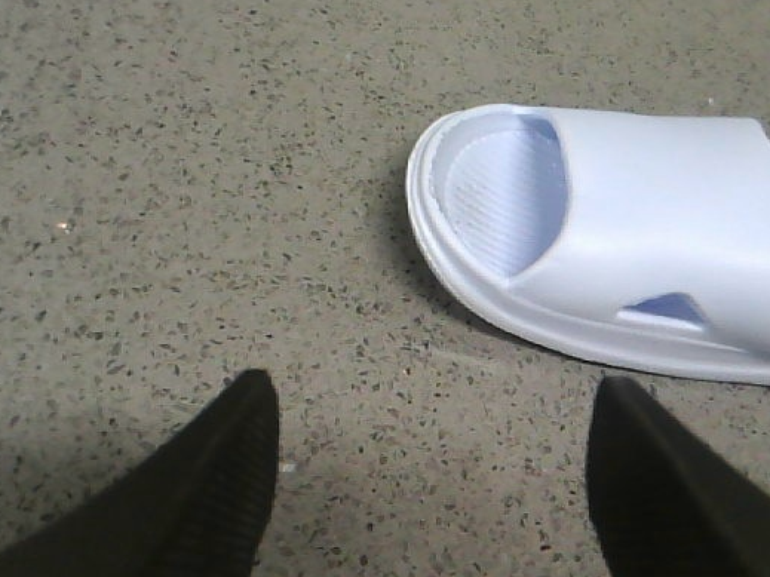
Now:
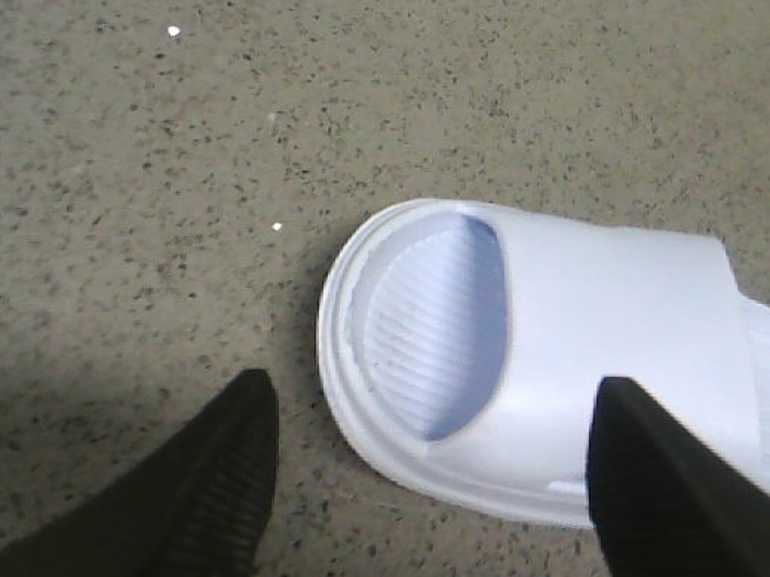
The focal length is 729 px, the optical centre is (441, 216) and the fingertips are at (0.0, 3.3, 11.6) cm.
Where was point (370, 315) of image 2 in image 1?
[448, 184]
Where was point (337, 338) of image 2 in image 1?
[423, 194]
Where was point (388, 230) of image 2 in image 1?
[456, 120]
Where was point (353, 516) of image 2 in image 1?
[451, 354]
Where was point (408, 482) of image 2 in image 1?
[496, 318]
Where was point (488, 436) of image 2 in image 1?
[559, 265]
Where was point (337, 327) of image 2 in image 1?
[422, 186]
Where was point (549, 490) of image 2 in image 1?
[620, 319]
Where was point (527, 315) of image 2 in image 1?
[584, 173]
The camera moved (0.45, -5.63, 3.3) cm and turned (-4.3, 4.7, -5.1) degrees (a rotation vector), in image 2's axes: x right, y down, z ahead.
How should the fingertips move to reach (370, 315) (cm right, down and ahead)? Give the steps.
Same point in image 1: (448, 184)
Lens distortion: small
With the camera's turn undone = (448, 184) rotated by (4.3, -4.7, 5.1) degrees = (393, 127)
Shift in y = 127 - 315 = -188 px
Pixels from centre = 127 - 216 = -89 px
Depth = (focal length * move down - pixels from centre * move ahead) / shift = (729 * (-5.63) - (-89) * 3.3) / (-188) = (-4104.27 - (-293.7)) / (-188) = -3810.57 / (-188) = 20.3 cm
Right of the camera = (x - centre x) * depth / focal length = (370 - 441) * 20.3 / 729 = -2.0 cm
Down from the camera = (y - centre y) * depth / focal length = (315 - 216) * 20.3 / 729 = 2.8 cm
Offset = (right, down, depth) - fingertips = (-2.0, 2.8, 20.3) - (0.0, 3.3, 11.6) = (-2.0, -0.5, 8.7) cm
Between the fingers? no
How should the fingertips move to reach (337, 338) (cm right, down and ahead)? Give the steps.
Same point in image 1: (423, 194)
Lens distortion: small
With the camera's turn undone = (423, 194) rotated by (4.3, -4.7, 5.1) degrees = (367, 135)
Shift in y = 135 - 338 = -203 px
Pixels from centre = 135 - 216 = -81 px
Depth = (focal length * move down - pixels from centre * move ahead) / shift = (729 * (-5.63) - (-81) * 3.3) / (-203) = (-4104.27 - (-267.3)) / (-203) = -3836.97 / (-203) = 18.9 cm
Right of the camera = (x - centre x) * depth / focal length = (337 - 441) * 18.9 / 729 = -2.7 cm
Down from the camera = (y - centre y) * depth / focal length = (338 - 216) * 18.9 / 729 = 3.2 cm
Offset = (right, down, depth) - fingertips = (-2.7, 3.2, 18.9) - (0.0, 3.3, 11.6) = (-2.7, -0.1, 7.3) cm
Between the fingers? no
